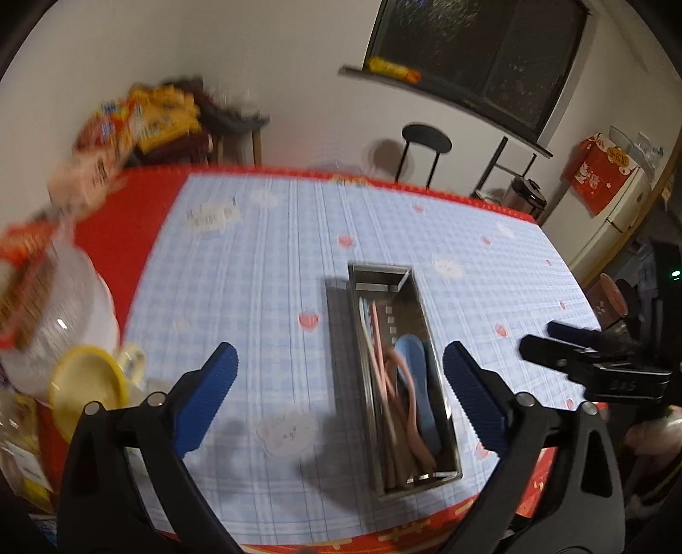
Ranking point 377,483 and point 466,165 by depth, the farther comes out as point 466,165.
Point 355,473 appears at a camera distance of 21.5 centimeters.
The straight-line distance between point 268,82 and point 478,303 is 116.3 centimeters.
The camera sees point 331,306 at a depth of 34.5 centimeters.
The depth of point 268,82 is 89.9 centimeters.
Looking through the camera, point 478,303 is about 41.3 centimeters away.
Point 329,490 sits 19.8 centimeters from the camera.
